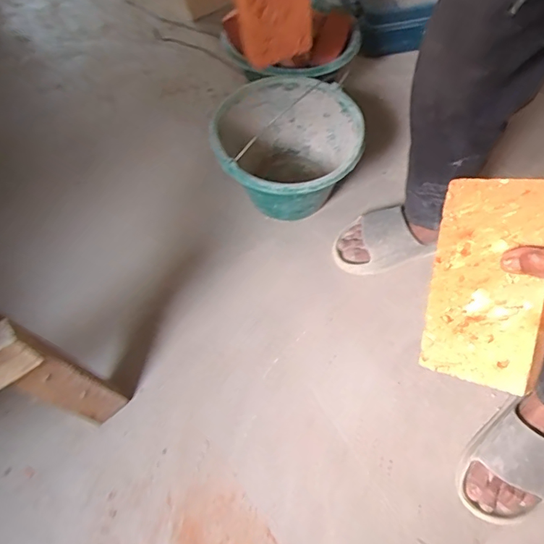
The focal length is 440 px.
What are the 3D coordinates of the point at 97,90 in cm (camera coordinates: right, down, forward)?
(-44.1, -45.8, 111.8)

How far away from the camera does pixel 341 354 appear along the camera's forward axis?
760mm

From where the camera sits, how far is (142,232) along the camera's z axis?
3.375 feet

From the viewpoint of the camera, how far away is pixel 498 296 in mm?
397

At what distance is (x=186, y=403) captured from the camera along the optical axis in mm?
726

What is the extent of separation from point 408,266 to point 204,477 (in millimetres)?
497

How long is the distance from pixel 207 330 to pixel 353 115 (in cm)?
46.2

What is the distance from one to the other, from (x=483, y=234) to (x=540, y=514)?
1.537ft

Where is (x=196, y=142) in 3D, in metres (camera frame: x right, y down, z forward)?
(-0.186, -0.317, 1.088)

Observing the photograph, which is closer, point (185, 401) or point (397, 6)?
point (185, 401)

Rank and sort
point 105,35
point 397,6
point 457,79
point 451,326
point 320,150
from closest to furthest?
1. point 451,326
2. point 457,79
3. point 320,150
4. point 397,6
5. point 105,35

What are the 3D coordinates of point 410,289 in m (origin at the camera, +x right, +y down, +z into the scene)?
(0.249, 0.032, 0.795)

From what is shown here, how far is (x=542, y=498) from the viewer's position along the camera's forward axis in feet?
1.99

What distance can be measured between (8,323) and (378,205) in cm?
65.2

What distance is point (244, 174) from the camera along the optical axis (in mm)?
727

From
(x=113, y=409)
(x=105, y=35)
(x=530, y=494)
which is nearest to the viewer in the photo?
(x=530, y=494)

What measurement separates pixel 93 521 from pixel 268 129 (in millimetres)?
753

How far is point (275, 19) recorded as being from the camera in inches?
24.89

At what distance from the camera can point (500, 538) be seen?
0.61 meters

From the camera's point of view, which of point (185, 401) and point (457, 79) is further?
point (185, 401)

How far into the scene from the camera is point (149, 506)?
25.87 inches

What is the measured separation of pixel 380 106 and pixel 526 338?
76.8 cm

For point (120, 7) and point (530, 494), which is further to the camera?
point (120, 7)
